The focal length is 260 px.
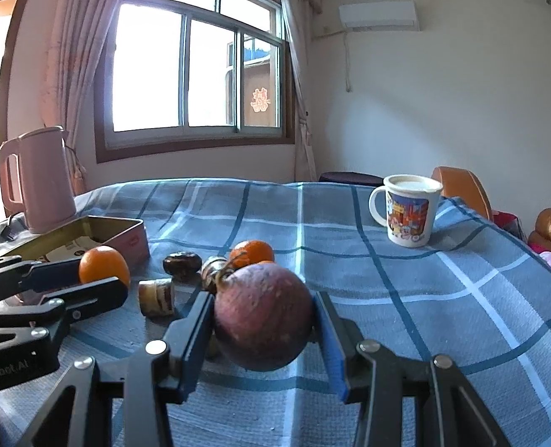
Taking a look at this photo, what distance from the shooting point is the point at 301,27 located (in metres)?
1.985

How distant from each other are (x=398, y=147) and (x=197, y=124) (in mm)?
1819

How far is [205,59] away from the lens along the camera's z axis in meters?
1.559

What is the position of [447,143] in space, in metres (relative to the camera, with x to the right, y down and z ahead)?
(1.603, -0.748, 1.894)

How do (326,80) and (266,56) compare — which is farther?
(326,80)

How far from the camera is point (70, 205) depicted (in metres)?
0.447

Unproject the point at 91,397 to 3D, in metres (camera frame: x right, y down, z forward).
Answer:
(-0.051, 0.049, 0.045)

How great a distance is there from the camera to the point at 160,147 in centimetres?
135.7

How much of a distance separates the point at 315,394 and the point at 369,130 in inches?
102.14

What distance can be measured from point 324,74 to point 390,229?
8.517 ft

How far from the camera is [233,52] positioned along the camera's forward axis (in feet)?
5.666

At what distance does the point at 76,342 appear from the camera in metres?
0.150

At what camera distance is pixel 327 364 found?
0.084m

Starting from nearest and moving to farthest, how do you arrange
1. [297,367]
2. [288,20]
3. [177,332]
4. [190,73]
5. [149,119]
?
[177,332] → [297,367] → [149,119] → [190,73] → [288,20]

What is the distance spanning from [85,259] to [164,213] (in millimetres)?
342

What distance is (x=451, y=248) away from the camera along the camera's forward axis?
31.8 centimetres

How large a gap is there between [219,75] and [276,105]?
2.437ft

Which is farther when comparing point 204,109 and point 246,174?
point 246,174

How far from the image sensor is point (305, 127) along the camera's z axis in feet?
8.028

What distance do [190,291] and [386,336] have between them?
0.193 m

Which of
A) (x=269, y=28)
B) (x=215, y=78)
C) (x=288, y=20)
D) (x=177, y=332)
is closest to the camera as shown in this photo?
(x=177, y=332)

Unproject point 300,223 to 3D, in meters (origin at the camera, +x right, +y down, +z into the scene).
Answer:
(0.043, 0.000, 0.438)

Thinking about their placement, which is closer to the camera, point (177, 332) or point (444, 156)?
point (177, 332)
